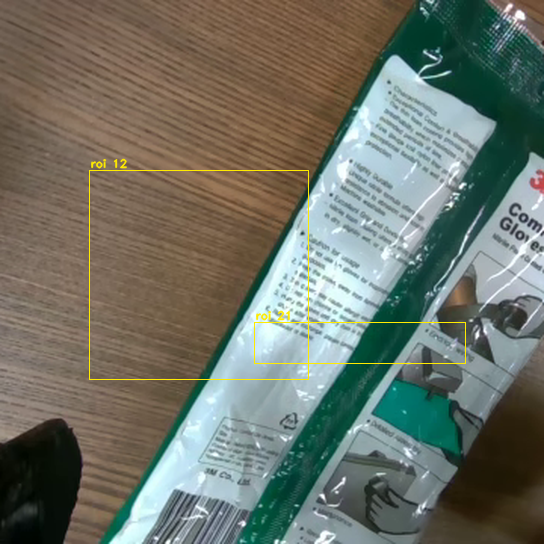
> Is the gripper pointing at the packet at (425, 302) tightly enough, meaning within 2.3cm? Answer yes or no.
no
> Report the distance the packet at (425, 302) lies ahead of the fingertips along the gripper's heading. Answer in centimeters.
11.2cm
